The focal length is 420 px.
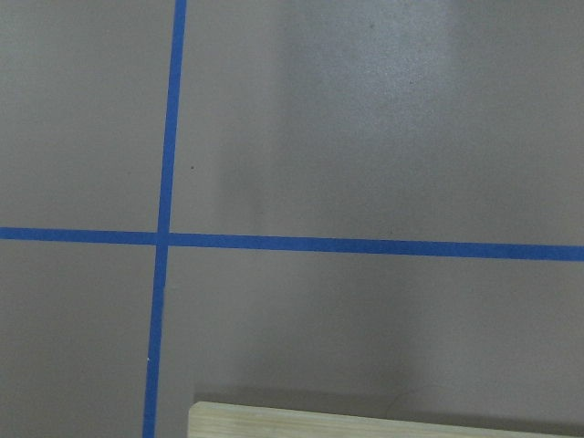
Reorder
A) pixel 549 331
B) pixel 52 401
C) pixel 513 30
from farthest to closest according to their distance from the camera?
pixel 52 401 > pixel 513 30 > pixel 549 331

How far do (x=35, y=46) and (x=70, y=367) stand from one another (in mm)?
278

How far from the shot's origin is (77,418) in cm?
33.2

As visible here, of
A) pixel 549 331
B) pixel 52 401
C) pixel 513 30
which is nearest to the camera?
pixel 549 331

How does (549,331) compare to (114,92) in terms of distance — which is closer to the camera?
(549,331)

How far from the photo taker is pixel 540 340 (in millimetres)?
281

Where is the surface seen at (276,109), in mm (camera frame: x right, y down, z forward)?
(-13, -84, 327)

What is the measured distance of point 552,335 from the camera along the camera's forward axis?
0.918ft

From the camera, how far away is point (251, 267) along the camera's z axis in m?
0.32

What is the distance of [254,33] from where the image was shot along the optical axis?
1.105 feet

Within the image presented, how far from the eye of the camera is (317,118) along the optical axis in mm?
321

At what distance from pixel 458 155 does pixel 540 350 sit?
5.61 inches

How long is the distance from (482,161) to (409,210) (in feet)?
0.20

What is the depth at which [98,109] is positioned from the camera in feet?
1.17

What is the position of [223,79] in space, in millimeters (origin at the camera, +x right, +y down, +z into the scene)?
(-56, -110, 338)

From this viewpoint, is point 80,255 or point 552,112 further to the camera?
point 80,255

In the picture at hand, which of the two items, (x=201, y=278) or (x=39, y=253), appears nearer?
(x=201, y=278)

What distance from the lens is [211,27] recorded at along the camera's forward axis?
1.128 feet

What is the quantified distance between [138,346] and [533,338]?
286mm

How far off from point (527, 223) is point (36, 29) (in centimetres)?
43.3

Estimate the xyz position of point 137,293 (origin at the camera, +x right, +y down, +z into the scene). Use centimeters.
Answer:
(-12.3, 6.0, 33.3)

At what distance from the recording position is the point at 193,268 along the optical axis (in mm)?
327

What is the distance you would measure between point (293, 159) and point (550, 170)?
180 millimetres
